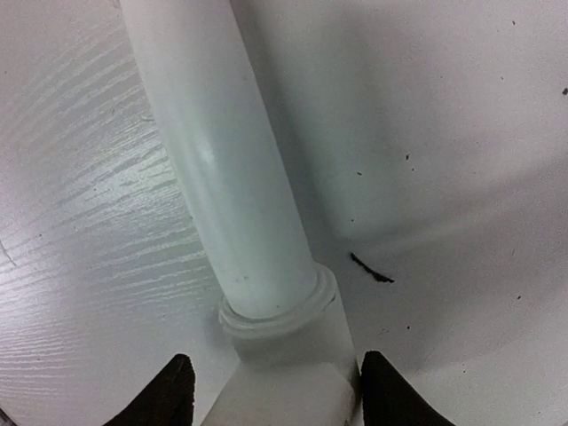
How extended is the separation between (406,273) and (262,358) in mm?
58

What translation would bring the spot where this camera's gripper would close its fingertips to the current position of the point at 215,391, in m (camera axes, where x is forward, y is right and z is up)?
(0.027, -0.030, -0.029)

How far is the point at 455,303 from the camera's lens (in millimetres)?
107

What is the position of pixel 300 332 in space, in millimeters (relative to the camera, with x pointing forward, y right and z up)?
(84, 7, -34)

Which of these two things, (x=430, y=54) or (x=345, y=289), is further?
(x=345, y=289)

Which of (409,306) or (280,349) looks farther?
(409,306)

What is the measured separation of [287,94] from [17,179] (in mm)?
106

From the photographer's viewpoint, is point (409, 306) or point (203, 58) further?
point (409, 306)

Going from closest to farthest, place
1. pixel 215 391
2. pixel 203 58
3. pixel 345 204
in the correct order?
pixel 203 58 < pixel 345 204 < pixel 215 391

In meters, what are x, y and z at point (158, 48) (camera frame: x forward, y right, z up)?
(0.068, -0.031, 0.043)

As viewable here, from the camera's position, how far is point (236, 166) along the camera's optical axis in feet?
0.25

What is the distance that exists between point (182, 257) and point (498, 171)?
116 mm

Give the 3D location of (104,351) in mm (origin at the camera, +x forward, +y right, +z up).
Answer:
(113, -78, -62)

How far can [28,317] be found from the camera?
109 mm

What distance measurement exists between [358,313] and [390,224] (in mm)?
36

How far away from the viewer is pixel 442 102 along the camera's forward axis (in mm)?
84

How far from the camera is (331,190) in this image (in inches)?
3.63

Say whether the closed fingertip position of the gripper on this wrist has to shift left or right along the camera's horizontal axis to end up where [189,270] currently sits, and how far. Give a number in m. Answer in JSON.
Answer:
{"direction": "left", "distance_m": 0.032}

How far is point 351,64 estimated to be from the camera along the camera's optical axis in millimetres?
81

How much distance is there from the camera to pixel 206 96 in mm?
72

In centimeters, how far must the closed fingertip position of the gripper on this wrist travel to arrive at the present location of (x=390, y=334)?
4.6

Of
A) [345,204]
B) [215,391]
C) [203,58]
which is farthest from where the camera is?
[215,391]

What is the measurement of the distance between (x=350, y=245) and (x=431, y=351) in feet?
0.23

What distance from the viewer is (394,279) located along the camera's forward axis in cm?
10.2

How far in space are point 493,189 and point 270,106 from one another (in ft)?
0.28

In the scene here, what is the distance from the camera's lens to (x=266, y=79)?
3.22 inches

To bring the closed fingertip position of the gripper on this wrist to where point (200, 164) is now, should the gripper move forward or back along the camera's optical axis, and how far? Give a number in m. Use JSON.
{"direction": "back", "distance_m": 0.017}
